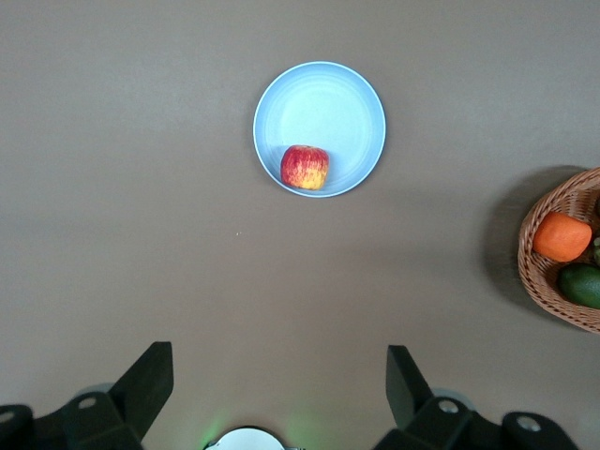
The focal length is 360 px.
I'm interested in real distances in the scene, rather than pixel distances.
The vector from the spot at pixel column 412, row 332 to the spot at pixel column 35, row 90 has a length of 0.742 meters.
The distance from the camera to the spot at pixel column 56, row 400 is 0.706 meters.
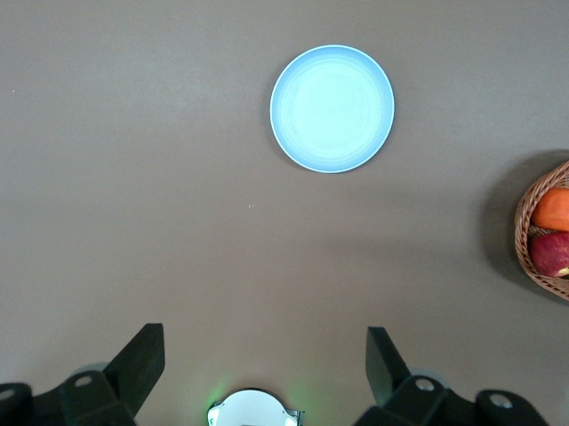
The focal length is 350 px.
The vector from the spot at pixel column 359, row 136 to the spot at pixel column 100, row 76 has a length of 0.450 meters.
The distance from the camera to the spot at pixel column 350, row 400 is 0.711 meters.
